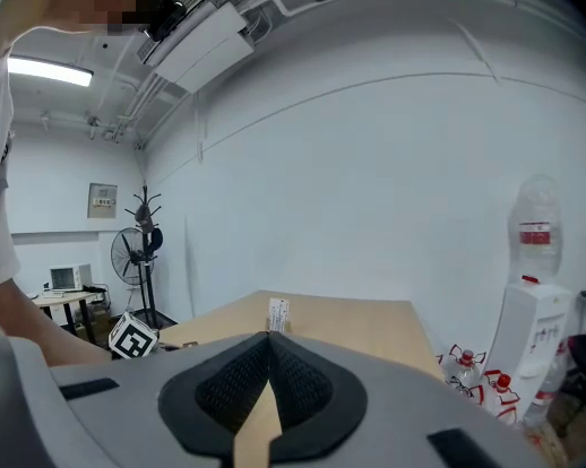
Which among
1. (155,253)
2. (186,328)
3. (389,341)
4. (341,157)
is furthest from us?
(155,253)

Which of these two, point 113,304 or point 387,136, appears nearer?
point 387,136

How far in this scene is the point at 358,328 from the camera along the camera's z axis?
63.6 centimetres

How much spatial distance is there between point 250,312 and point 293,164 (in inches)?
39.14

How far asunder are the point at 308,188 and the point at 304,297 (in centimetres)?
71.5

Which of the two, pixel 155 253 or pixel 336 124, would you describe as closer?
pixel 336 124

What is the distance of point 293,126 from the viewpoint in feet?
3.836

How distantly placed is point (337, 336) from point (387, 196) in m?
0.783

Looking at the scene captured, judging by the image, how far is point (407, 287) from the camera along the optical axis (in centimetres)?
87.2

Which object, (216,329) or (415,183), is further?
(415,183)

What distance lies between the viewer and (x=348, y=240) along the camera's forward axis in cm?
101.8

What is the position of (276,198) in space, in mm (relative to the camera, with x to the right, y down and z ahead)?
(-115, -258, 1220)

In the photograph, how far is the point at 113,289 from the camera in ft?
5.733

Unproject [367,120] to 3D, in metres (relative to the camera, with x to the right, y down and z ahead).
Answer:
(0.481, -0.717, 0.964)

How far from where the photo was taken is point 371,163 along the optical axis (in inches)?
37.98

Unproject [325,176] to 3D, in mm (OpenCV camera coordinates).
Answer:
(209, -364, 1079)

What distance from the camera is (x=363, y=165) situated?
98.2cm

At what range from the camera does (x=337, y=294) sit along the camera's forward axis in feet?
3.390

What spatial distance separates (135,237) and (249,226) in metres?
2.005

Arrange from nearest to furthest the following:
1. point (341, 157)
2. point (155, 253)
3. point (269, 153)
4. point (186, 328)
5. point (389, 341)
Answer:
point (389, 341)
point (186, 328)
point (341, 157)
point (269, 153)
point (155, 253)

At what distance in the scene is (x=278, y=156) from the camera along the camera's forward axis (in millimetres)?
1216

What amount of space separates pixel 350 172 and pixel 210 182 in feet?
4.124

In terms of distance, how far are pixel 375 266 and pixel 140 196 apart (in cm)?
349.8
